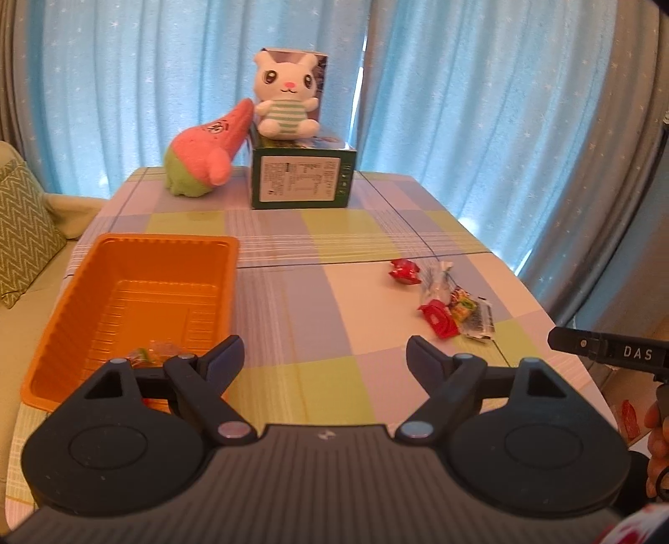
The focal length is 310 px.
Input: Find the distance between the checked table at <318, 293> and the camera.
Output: 44.6 cm
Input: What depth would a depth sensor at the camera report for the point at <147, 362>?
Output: 29.4 cm
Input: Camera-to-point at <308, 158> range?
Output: 57.2 cm
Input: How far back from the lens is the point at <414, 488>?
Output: 4.3 cm
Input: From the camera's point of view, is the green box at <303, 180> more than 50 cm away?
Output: yes
